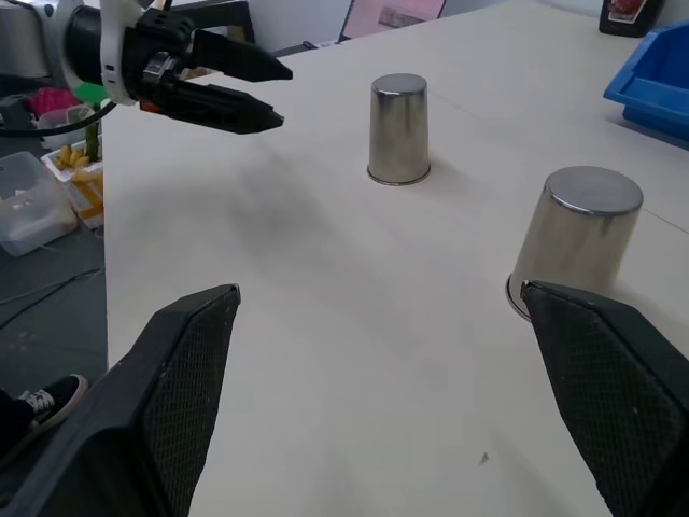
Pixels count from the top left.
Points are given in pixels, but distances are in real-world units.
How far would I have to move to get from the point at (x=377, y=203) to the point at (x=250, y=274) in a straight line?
12.6cm

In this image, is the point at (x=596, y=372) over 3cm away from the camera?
yes

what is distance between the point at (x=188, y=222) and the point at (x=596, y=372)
33.9cm

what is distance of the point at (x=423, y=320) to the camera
26.3cm

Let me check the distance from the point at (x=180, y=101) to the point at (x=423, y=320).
21.3cm

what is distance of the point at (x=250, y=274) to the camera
30.6cm

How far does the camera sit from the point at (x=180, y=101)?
27.9cm

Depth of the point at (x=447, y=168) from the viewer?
39.5cm

